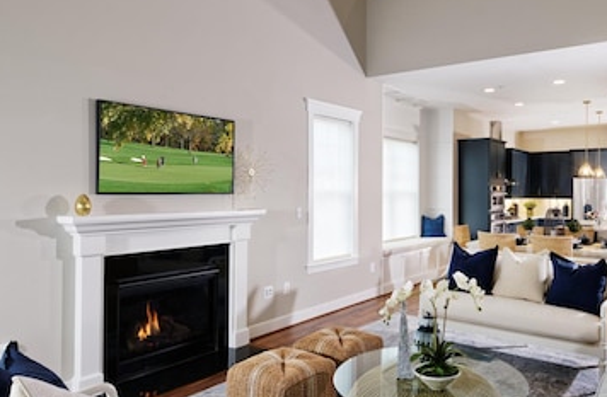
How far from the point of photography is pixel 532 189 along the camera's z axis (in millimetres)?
10204

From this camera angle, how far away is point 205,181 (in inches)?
176

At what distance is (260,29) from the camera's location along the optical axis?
4948 mm

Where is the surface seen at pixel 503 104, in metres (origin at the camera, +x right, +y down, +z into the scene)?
(3.20, -1.50, 7.43)

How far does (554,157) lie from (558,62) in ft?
18.9

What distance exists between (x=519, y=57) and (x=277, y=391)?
13.1 ft

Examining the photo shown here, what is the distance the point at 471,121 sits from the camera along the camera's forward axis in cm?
860

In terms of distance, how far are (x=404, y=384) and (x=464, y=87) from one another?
15.8 ft

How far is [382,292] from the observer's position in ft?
21.7

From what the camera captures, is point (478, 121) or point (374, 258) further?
point (478, 121)

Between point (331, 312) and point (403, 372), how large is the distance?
10.6ft

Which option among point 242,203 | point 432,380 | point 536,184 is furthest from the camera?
point 536,184

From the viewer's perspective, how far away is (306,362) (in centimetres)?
299

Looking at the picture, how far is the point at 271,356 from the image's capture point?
10.1 ft

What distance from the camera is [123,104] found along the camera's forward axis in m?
3.94

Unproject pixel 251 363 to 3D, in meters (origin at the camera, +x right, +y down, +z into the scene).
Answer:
(-0.28, 0.98, 3.05)

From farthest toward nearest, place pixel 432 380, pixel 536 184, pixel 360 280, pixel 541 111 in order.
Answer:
pixel 536 184 > pixel 541 111 > pixel 360 280 > pixel 432 380

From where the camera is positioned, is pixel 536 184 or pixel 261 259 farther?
pixel 536 184

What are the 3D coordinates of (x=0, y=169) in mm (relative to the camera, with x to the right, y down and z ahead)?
(-1803, -180, 3418)

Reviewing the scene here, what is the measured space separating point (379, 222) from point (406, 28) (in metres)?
2.49

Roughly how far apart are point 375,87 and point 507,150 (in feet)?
13.5

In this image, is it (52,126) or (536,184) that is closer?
(52,126)

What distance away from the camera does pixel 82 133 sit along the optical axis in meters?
3.78
